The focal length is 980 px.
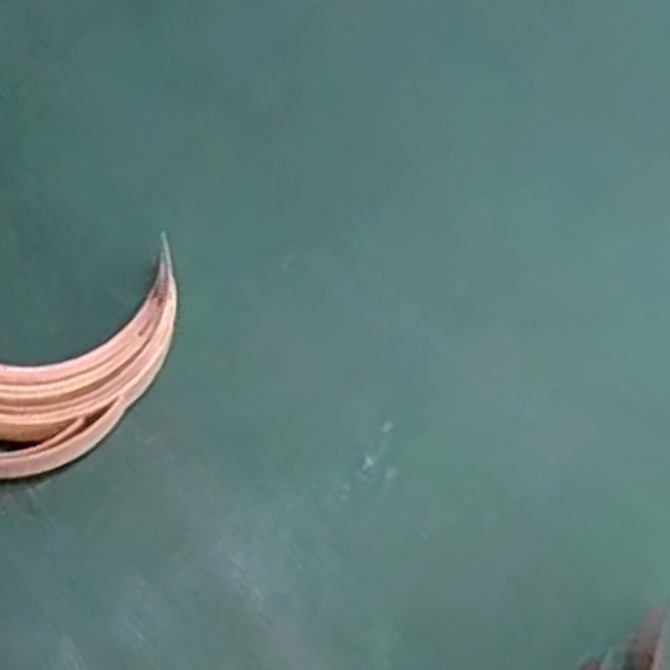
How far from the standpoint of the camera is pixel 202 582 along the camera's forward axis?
470mm

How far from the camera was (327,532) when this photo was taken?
0.503m

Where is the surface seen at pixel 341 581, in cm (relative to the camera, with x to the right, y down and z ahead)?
(0.3, 12.6, 49.3)

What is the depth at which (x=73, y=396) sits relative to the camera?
18.90 inches

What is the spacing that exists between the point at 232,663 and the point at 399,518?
0.118 m

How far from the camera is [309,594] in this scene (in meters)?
0.485

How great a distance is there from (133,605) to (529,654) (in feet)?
0.650

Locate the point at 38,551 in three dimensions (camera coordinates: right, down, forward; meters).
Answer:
(-0.148, 0.108, 0.464)

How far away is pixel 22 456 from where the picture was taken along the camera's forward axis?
1.540 feet

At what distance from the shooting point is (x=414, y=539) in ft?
1.680

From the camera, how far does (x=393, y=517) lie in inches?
20.29

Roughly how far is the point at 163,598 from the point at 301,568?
73 mm

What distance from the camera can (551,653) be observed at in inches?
19.20

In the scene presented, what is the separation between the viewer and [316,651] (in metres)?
0.472

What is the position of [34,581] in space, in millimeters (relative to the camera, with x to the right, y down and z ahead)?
(-149, 122, 458)
